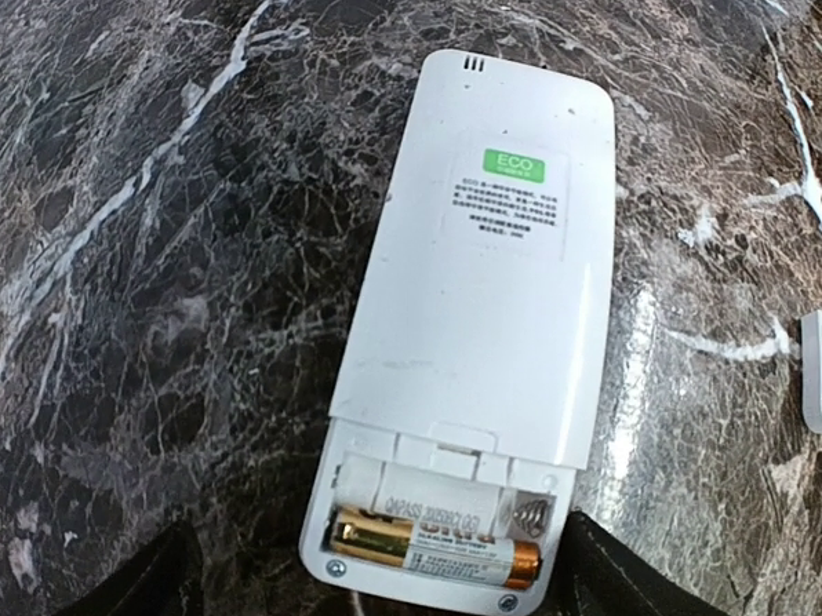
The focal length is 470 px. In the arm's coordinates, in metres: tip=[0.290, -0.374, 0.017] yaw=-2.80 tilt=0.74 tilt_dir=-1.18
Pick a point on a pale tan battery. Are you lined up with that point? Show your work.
Pale tan battery: at (425, 549)
Where the gripper would land, going straight down: (380, 547)
Error right in the picture ≈ 0.009 m
Error up in the picture ≈ 0.001 m
Picture right, in the arm's axes = (cos(yaw), sin(yaw)) = (cos(-2.80), sin(-2.80)) = (-0.942, -0.335)
Picture up, in the arm's axes = (-sin(yaw), cos(yaw)) = (0.335, -0.942)
Move = error right × picture right + error up × picture up = 0.009 × (-0.942, -0.335) + 0.001 × (0.335, -0.942) = (-0.008, -0.004) m
Target = tip + move = (0.290, -0.374) + (-0.008, -0.004) = (0.282, -0.378) m
Distance to move = √((-0.008)² + (-0.004)²) = 0.009 m
Lined up (within 0.02 m)? 0.009 < 0.02, so yes
